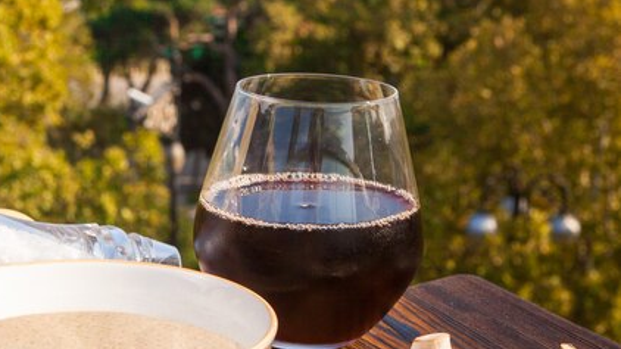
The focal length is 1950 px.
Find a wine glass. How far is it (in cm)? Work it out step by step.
Position in the image: (312, 203)
Edge pixels: (297, 74), (330, 348)
Size in pixels = sqrt((330 - 297)^2 + (348 - 74)^2) = 276 px
Physical size: about 12.8 cm
Distance from the camera = focal length * physical size / size in pixels = 1950 * 12.8 / 276 = 90.4 cm
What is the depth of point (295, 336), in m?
0.941
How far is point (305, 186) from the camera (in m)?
0.900
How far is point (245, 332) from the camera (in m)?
0.754
